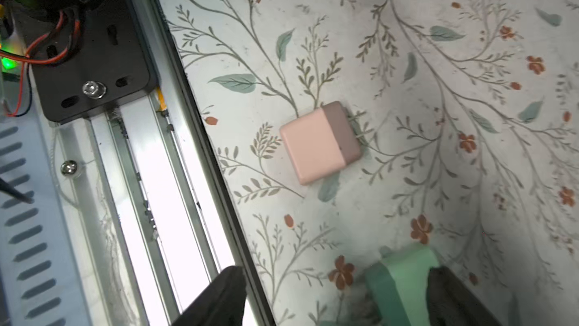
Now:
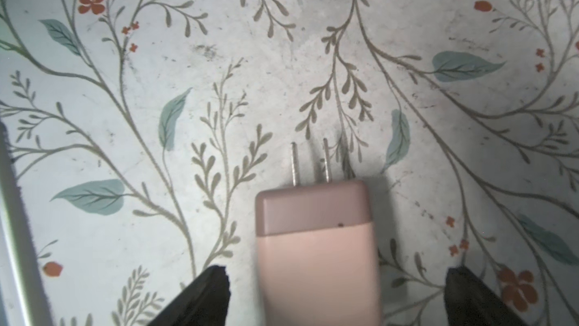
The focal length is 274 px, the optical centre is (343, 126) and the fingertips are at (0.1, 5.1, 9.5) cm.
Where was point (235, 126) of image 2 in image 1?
[321, 51]
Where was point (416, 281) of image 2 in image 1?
[419, 136]
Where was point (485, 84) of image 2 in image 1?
[455, 44]
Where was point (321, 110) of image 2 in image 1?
[370, 48]
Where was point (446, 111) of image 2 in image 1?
[435, 56]
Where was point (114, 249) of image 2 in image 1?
[250, 112]
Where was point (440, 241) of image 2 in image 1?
[431, 118]
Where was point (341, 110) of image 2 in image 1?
[381, 49]
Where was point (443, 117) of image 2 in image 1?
[434, 59]
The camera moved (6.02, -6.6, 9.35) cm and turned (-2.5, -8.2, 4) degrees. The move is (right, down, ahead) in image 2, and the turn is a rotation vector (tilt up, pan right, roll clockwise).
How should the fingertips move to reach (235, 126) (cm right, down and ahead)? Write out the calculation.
Same point in image 1: (321, 51)
Lens distortion: small
Without the rotation = (321, 51) rotated by (2.5, 8.2, -4) degrees = (355, 39)
Shift in x = 355 - 235 = 120 px
Pixels from centre = 355 - 343 = 12 px
Depth = (focal length × move right - pixels from centre × move ahead) / shift = (274 × 6.02 - 12 × 9.35) / 120 = (1649.48 - 112.2) / 120 = 1537.28 / 120 = 12.8 cm
Right of the camera = (x - centre x) × depth / focal length = (235 - 343) × 12.8 / 274 = -5.0 cm
Down from the camera = (y - centre y) × depth / focal length = (126 - 126) × 12.8 / 274 = 0.0 cm
Offset = (right, down, depth) - fingertips = (-5.0, 0.0, 12.8) - (0.1, 5.1, 9.5) = (-5.1, -5.1, 3.3) cm
If I closed now, would that point be between the fingertips? no
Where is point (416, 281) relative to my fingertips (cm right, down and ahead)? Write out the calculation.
Same point in image 1: (419, 136)
Lens distortion: small
Without the rotation = (419, 136) rotated by (2.5, 8.2, -4) degrees = (463, 117)
Shift in y = 117 - 281 = -164 px
Pixels from centre = 117 - 126 = -9 px
Depth = (focal length × move down - pixels from centre × move ahead) / shift = (274 × (-6.6) - (-9) × 9.35) / (-164) = (-1808.4 - (-84.15)) / (-164) = -1724.25 / (-164) = 10.5 cm
Right of the camera ≈ 2.8 cm
Down from the camera ≈ 5.5 cm
Offset = (right, down, depth) - fingertips = (2.8, 5.5, 10.5) - (0.1, 5.1, 9.5) = (2.7, 0.4, 1.0) cm
If I closed now, would that point be between the fingertips? maybe
